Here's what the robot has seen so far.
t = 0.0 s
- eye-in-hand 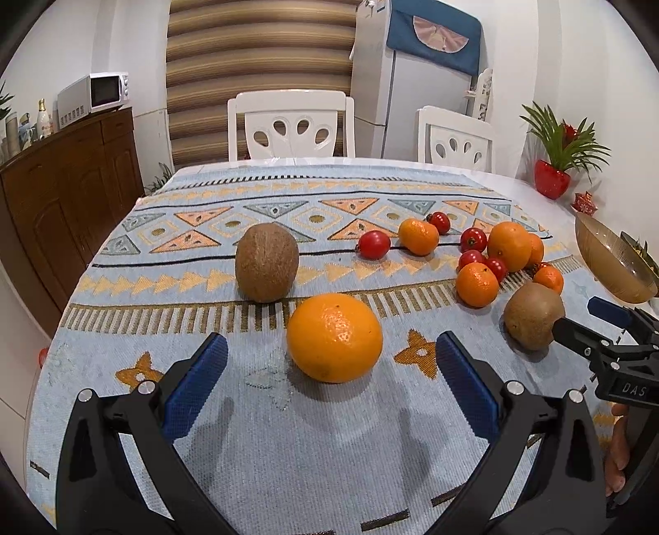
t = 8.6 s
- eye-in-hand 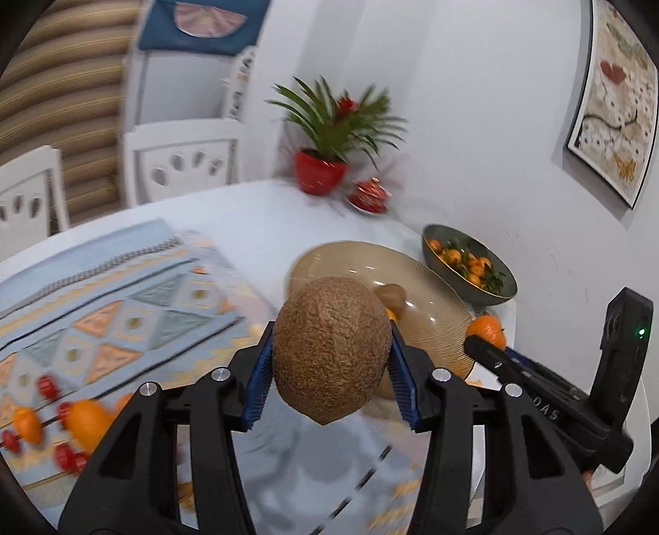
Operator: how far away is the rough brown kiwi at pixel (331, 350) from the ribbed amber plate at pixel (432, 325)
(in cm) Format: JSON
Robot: {"result_cm": 34.2}
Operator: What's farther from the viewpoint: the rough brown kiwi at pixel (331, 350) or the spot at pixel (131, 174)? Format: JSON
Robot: {"result": "spot at pixel (131, 174)"}
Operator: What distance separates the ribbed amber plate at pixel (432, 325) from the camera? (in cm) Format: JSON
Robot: {"result_cm": 37.1}
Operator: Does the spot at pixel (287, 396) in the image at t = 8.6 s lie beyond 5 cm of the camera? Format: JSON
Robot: {"result": true}
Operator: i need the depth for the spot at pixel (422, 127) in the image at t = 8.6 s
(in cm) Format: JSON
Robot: {"result_cm": 59.5}
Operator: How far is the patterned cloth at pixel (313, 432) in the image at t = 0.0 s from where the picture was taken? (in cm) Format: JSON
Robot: {"result_cm": 11.9}
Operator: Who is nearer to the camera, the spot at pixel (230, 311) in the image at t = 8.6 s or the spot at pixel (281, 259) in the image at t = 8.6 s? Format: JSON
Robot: {"result": "spot at pixel (230, 311) in the image at t = 8.6 s"}
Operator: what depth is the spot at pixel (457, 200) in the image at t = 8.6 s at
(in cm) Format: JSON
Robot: {"result_cm": 61.1}
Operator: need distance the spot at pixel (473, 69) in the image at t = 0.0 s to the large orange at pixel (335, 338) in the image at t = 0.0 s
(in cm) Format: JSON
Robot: {"result_cm": 150.1}
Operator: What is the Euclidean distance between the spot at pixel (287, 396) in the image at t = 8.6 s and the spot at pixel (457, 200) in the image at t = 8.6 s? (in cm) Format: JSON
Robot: {"result_cm": 67.4}
